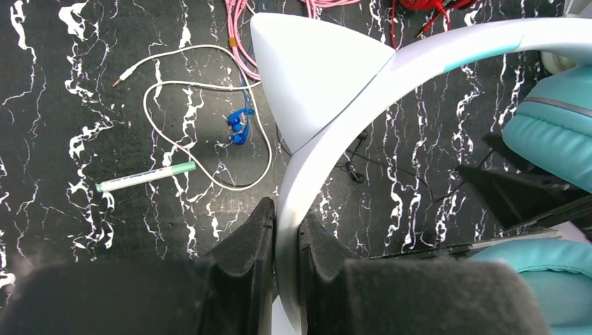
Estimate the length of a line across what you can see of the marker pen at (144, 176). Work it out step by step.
Real span ≈ 12.3 cm
Opposite edges: (96, 188), (194, 165)
Span in the image = sqrt((194 - 96)^2 + (188 - 165)^2) = 101 px
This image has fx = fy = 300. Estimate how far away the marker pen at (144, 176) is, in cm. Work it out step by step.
Distance from the camera = focal length * real span / span in the image = 300 * 12.3 / 101 = 36.5 cm
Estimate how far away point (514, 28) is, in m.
0.086
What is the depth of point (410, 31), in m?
0.494
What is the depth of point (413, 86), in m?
0.093
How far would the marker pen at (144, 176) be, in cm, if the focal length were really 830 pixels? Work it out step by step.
Distance from the camera = focal length * real span / span in the image = 830 * 12.3 / 101 = 101.1 cm
